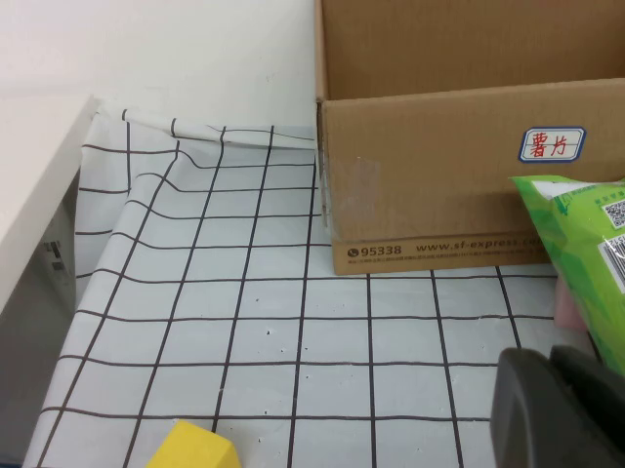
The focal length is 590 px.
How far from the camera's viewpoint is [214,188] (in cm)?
56.0

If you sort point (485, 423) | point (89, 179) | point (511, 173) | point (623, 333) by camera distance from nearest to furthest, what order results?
point (623, 333) < point (485, 423) < point (511, 173) < point (89, 179)

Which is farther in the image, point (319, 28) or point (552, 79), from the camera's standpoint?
point (552, 79)

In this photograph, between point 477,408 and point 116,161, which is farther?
point 116,161

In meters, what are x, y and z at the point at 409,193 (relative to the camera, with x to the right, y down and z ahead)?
(0.068, -0.033, 0.398)

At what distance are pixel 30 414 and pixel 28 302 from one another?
93 millimetres

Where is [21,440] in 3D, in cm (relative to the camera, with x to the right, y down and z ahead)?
(-20.8, 14.4, 43.1)

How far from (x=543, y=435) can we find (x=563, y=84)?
0.319m

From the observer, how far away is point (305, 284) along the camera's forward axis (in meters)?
0.452

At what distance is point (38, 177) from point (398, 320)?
0.310 meters

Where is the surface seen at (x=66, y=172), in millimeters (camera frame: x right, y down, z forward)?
(-214, -62, 525)

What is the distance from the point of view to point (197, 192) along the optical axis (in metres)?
0.556

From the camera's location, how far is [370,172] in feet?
1.263

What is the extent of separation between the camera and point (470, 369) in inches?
15.07

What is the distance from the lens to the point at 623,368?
0.322m

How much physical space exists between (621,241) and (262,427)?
9.05 inches

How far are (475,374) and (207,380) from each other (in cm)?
17.4

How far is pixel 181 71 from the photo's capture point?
1.895 ft

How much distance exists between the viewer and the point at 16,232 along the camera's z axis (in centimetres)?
44.9

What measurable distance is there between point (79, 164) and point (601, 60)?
49.4cm

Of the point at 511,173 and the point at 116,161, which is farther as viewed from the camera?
the point at 116,161

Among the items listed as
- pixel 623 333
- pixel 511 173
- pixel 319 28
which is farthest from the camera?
pixel 319 28

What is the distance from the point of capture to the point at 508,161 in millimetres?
381
